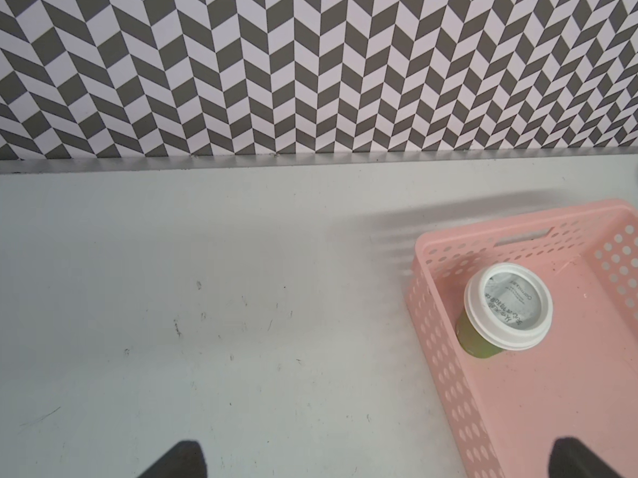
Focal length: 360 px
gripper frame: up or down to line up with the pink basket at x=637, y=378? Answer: down
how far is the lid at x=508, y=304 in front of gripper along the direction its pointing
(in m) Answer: approximately 0.191m
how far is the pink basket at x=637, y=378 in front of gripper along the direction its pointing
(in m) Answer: approximately 0.208m
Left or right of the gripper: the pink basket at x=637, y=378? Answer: right
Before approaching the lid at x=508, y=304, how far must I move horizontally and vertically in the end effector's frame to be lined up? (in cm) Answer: 13.1cm to the right; 9.7cm down
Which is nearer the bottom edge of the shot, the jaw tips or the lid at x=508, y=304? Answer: the jaw tips
